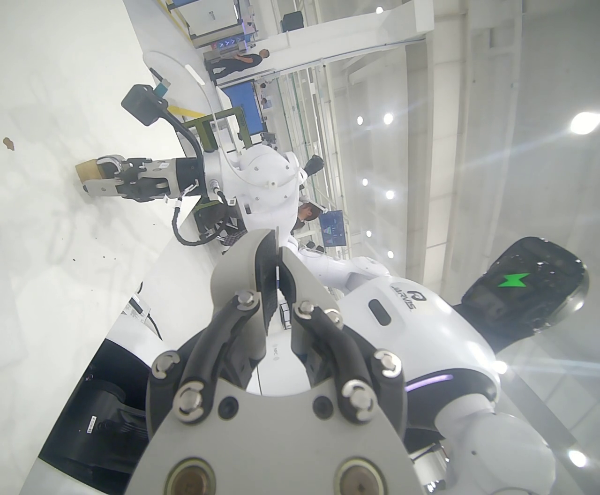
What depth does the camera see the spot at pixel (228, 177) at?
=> 32.0 cm.
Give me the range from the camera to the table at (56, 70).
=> 28.6 cm.
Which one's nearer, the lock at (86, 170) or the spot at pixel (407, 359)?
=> The lock at (86, 170).
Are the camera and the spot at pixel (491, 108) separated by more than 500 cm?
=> No.
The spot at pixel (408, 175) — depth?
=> 417.9 cm.
